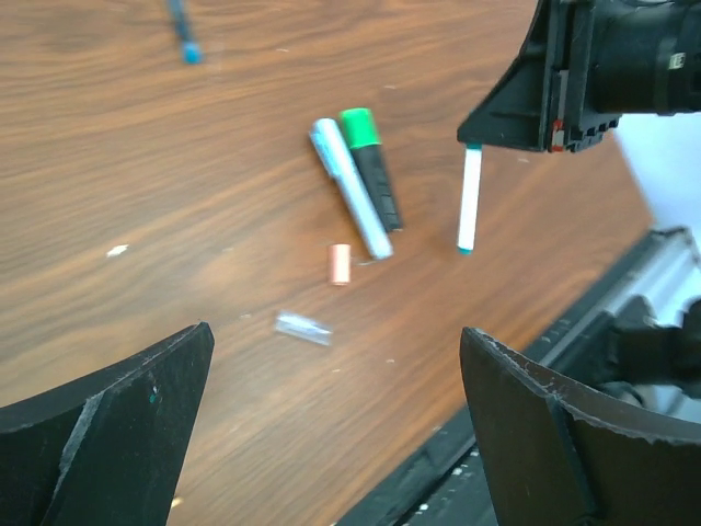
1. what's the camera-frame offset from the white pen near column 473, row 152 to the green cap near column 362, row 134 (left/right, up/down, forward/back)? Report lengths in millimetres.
left 89 millimeters, up 18 millimeters and forward 10 millimeters
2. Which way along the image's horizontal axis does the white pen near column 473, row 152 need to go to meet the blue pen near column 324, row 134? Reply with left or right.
left
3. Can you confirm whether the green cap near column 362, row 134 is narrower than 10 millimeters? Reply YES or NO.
NO
